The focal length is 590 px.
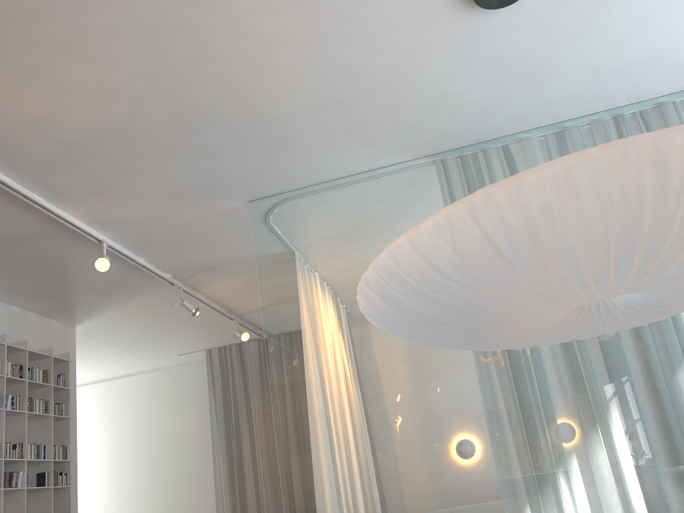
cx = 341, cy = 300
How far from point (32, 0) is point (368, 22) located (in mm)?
1206

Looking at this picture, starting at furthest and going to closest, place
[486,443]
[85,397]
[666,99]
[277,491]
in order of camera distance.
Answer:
[85,397]
[277,491]
[666,99]
[486,443]

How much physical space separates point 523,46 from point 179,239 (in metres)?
2.39

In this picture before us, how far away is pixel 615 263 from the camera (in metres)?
1.40

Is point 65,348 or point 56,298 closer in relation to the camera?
point 56,298

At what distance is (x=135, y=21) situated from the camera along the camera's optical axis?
7.09 ft

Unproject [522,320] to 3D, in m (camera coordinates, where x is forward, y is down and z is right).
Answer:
(1.73, 0.06, 0.53)

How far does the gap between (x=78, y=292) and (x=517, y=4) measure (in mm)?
3629

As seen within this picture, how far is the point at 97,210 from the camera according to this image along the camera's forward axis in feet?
11.2

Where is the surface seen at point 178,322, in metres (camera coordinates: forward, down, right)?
(5.56, 0.20, -1.54)

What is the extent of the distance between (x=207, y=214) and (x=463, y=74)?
1734 mm

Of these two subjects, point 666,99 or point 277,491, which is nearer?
point 666,99

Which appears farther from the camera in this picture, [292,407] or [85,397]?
[85,397]

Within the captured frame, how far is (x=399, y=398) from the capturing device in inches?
120

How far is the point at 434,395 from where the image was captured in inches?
118

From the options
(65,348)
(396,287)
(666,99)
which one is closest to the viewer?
(396,287)

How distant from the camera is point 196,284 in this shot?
4713 mm

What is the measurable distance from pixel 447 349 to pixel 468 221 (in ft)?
5.85

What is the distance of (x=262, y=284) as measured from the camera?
134 inches

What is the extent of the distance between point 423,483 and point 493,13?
2134mm

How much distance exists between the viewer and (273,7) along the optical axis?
2.19m

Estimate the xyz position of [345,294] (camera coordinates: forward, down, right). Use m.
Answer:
(3.26, -0.03, 0.02)

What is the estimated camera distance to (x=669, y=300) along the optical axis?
180 cm
